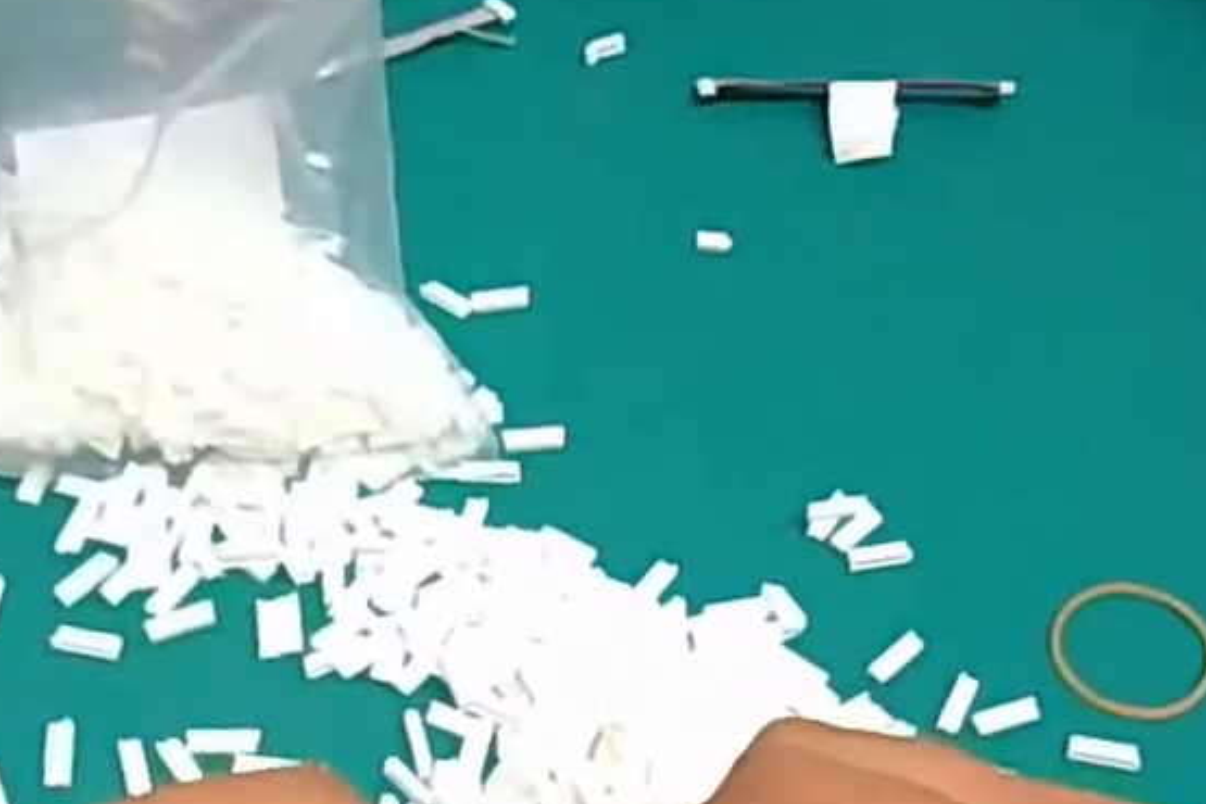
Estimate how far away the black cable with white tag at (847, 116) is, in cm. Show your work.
Edges: (692, 94), (1015, 96)
Actual size ≈ 9.0 cm
Size in pixels = √((1015 - 692)² + (96 - 94)²) = 323 px
Focal length ≈ 1530 px
Distance = focal length · actual size / size in pixels = 1530 · 9.0 / 323 = 42.6 cm
